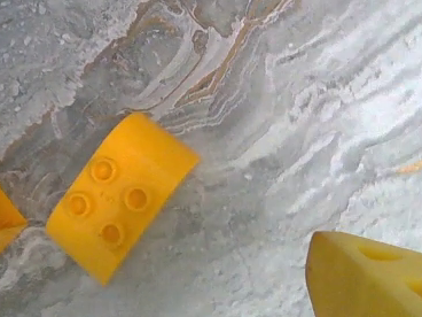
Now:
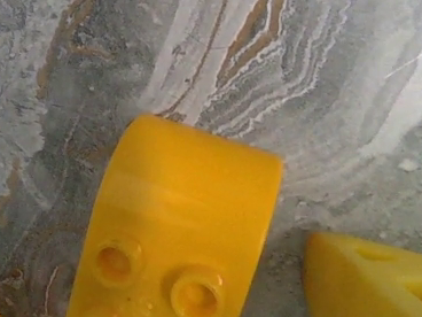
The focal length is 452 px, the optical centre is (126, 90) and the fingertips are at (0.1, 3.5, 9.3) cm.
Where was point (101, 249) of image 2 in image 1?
[100, 162]
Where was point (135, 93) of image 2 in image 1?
[133, 95]
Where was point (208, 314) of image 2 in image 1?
[140, 206]
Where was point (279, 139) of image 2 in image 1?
[194, 143]
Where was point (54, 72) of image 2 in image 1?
[95, 68]
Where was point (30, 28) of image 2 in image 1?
[92, 40]
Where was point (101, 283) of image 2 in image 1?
[93, 178]
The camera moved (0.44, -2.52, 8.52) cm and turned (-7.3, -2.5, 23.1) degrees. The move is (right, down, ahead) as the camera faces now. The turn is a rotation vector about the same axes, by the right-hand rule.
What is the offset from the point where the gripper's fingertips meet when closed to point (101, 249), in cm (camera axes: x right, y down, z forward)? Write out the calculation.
Match in image 1: (100, 162)
Lens distortion: small
Without the rotation = (100, 162) rotated by (7.3, 2.5, -23.1) degrees = (138, 106)
Disparity in y = 106 - 249 = -143 px
Pixels from centre = 106 - 90 = 16 px
Depth = (focal length × move down - pixels from centre × move ahead) / disparity = (452 × (-2.52) - 16 × 8.52) / (-143) = (-1139.04 - 136.32) / (-143) = -1275.36 / (-143) = 8.9 cm
Right of the camera = (x - centre x) × depth / focal length = (101 - 126) × 8.9 / 452 = -0.5 cm
Down from the camera = (y - centre y) × depth / focal length = (249 - 90) × 8.9 / 452 = 3.1 cm
Offset = (right, down, depth) - fingertips = (-0.5, 3.1, 8.9) - (0.1, 3.5, 9.3) = (-0.6, -0.4, -0.4) cm
Between the fingers? yes
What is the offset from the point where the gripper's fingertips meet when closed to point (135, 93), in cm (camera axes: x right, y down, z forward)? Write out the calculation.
Match in image 1: (133, 95)
Lens distortion: small
Without the rotation = (133, 95) rotated by (7.3, 2.5, -23.1) degrees = (142, 32)
Disparity in y = 32 - 93 = -61 px
Pixels from centre = 32 - 90 = -58 px
Depth = (focal length × move down - pixels from centre × move ahead) / disparity = (452 × (-2.52) - (-58) × 8.52) / (-61) = (-1139.04 - (-494.16)) / (-61) = -644.88 / (-61) = 10.6 cm
Right of the camera = (x - centre x) × depth / focal length = (135 - 126) × 10.6 / 452 = 0.2 cm
Down from the camera = (y - centre y) × depth / focal length = (93 - 90) × 10.6 / 452 = 0.1 cm
Offset = (right, down, depth) - fingertips = (0.2, 0.1, 10.6) - (0.1, 3.5, 9.3) = (0.1, -3.4, 1.3) cm
Between the fingers? no
